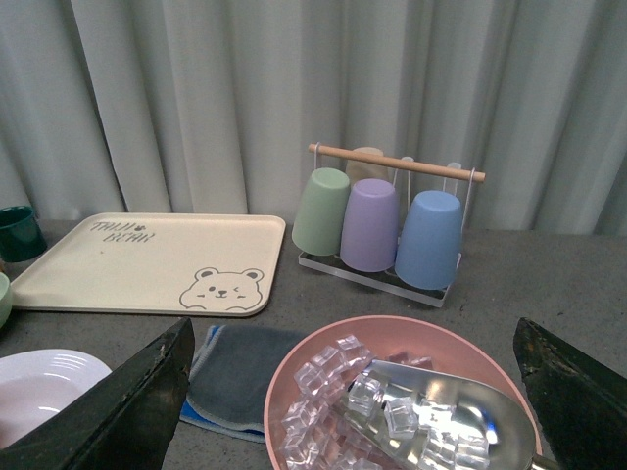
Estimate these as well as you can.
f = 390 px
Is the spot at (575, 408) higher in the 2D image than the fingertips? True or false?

false

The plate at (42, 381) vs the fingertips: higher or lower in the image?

lower

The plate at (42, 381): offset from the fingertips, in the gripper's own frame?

left by 29.5 centimetres, down by 26.4 centimetres and forward by 20.1 centimetres

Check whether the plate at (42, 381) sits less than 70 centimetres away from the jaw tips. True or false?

true

